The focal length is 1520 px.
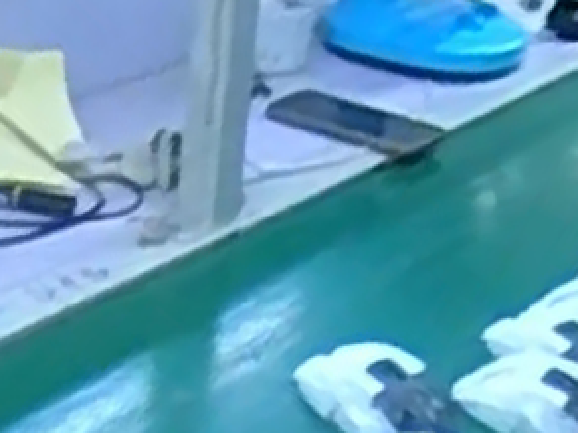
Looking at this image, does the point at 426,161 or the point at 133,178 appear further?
the point at 426,161

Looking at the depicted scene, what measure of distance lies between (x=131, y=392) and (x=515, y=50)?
77.9cm

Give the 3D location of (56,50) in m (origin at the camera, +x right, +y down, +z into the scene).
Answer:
(-0.209, -0.150, 1.358)

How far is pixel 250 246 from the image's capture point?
1.187 meters

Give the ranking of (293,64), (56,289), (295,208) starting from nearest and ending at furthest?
(56,289) < (295,208) < (293,64)

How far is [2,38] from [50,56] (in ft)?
0.151

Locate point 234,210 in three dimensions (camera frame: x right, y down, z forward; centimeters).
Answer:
(-4.4, -0.5, 121.8)

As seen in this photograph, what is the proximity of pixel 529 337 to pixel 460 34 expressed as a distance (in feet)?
2.021

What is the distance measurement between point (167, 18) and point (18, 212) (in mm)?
306

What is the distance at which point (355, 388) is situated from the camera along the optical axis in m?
0.983

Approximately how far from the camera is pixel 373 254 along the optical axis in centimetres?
125.0

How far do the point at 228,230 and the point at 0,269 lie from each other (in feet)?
0.638

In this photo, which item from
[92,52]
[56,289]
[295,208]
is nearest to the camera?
[56,289]

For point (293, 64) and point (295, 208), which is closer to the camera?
point (295, 208)

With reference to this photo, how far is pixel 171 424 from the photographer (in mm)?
988

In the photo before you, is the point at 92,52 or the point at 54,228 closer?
the point at 54,228

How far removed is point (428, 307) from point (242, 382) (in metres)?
0.253

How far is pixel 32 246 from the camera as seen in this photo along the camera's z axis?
3.707 feet

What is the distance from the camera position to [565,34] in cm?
172.7

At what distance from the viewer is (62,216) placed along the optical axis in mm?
1179

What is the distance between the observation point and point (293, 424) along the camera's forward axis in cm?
102.0

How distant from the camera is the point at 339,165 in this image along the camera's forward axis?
136.7 cm

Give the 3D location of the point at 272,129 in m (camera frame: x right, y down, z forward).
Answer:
(-0.016, -0.082, 1.437)
